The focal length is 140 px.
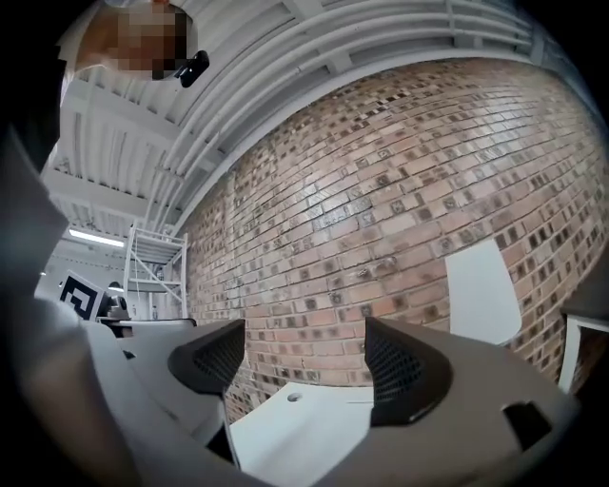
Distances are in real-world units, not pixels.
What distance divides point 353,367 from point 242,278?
2.265 ft

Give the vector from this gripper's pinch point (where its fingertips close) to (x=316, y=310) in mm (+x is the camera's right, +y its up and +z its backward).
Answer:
(45, -199, -412)

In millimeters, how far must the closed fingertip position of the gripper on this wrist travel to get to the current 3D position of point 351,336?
454

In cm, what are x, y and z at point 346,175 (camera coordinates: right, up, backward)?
(17.1, 29.3, -56.4)

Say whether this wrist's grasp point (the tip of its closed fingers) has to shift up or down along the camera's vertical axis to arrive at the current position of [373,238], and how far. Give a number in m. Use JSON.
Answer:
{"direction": "up", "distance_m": 0.074}

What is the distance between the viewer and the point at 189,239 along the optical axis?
1403 mm

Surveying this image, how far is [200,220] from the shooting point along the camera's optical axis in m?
1.313

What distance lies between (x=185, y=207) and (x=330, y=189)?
94.53 inches

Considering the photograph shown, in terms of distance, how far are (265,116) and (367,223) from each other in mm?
1597

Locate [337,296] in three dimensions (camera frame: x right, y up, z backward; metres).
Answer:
(0.110, -0.186, -0.492)

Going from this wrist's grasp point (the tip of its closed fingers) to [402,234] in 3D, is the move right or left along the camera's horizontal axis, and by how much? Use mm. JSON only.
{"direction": "right", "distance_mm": 324}

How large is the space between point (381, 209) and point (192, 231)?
181.1 centimetres

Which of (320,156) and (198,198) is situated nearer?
(320,156)

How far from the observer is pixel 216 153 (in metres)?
1.434

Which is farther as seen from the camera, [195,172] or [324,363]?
[195,172]

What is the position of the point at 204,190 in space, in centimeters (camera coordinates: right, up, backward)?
(-120.8, 63.6, -143.1)

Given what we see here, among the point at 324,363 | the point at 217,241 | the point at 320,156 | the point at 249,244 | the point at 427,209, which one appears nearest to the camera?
the point at 427,209

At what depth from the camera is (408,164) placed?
441 millimetres

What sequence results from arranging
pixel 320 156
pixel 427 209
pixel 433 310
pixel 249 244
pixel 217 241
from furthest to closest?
pixel 217 241
pixel 249 244
pixel 320 156
pixel 427 209
pixel 433 310

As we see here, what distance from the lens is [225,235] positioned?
0.950 metres

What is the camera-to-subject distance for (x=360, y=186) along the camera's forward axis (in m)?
0.525

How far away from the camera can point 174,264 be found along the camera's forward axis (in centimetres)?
166.3

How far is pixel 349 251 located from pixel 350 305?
19.0 centimetres

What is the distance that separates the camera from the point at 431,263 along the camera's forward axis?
14.23 inches

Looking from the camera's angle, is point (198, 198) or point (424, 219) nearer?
point (424, 219)

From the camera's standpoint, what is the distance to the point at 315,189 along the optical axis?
63.0cm

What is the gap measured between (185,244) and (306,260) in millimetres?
1567
